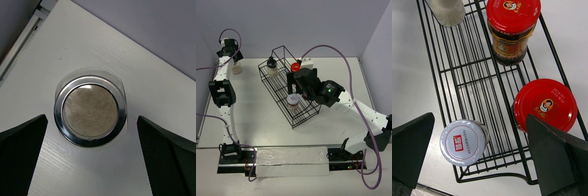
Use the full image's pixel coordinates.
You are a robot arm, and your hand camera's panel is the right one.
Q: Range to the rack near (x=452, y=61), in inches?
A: 18.9 in
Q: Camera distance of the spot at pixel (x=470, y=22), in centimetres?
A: 49.6 cm
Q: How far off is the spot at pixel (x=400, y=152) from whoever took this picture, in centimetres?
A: 9.3 cm
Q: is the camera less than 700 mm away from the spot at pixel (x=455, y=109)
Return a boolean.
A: True
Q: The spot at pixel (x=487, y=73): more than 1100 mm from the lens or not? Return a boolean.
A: False
